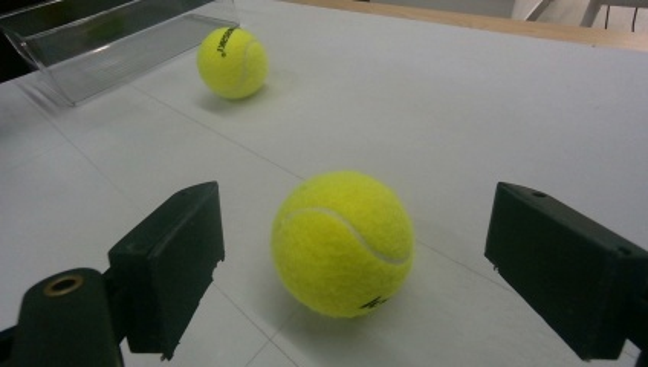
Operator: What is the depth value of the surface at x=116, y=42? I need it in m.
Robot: 0.38 m.
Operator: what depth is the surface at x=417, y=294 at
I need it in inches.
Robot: 7 in.
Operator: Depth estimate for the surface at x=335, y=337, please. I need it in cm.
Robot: 16 cm.
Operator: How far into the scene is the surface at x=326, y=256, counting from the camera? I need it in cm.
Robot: 13 cm.
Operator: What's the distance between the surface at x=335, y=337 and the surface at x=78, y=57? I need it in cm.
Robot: 41 cm.
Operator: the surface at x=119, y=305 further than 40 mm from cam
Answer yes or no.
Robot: Yes.
